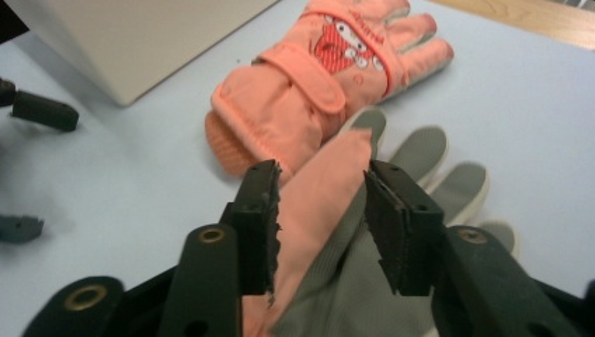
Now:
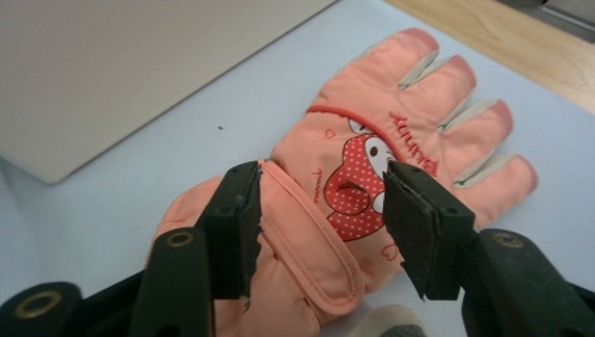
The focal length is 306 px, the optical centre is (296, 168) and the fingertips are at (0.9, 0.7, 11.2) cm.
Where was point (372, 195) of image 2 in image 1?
[343, 50]
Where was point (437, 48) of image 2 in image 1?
out of view
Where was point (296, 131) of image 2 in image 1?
[294, 27]
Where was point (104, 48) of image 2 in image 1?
out of view
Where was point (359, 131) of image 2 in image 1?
[332, 21]
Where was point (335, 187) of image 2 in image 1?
[321, 47]
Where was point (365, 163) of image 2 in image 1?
[337, 34]
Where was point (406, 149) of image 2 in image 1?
[362, 30]
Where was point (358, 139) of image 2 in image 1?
[331, 23]
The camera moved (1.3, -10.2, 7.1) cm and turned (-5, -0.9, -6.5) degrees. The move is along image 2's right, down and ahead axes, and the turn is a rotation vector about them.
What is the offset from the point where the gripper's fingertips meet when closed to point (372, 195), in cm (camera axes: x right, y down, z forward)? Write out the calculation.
In image 1: (343, 50)
Lens distortion: small
Corrected for the turn = (343, 50) rotated by (5, 0.9, 6.5) degrees = (365, 25)
Disparity in y = 25 - 195 = -170 px
Pixels from centre = 25 - 168 = -143 px
Depth = (focal length * move down - pixels from centre * move ahead) / disparity = (306 * (-10.2) - (-143) * 7.1) / (-170) = (-3121.2 - (-1015.3)) / (-170) = -2105.9 / (-170) = 12.4 cm
Right of the camera = (x - centre x) * depth / focal length = (372 - 296) * 12.4 / 306 = 3.1 cm
Down from the camera = (y - centre y) * depth / focal length = (195 - 168) * 12.4 / 306 = 1.1 cm
From the fingertips = (right, down, depth) - fingertips = (3.1, 1.1, 12.4) - (0.9, 0.7, 11.2) = (2.2, 0.4, 1.2) cm
Would closing now pinch that exact spot? maybe
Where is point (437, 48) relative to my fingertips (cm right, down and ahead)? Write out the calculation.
In image 1: out of view, so can't triangulate
Depth ≈ 16.9 cm
Right of the camera = (x - centre x) * depth / focal length = (437 - 296) * 16.9 / 306 = 7.8 cm
Down from the camera = (y - centre y) * depth / focal length = (48 - 168) * 16.9 / 306 = -6.6 cm
From the fingertips = (right, down, depth) - fingertips = (7.8, -6.6, 16.9) - (0.9, 0.7, 11.2) = (6.9, -7.3, 5.7) cm
Would closing now pinch that exact spot? no
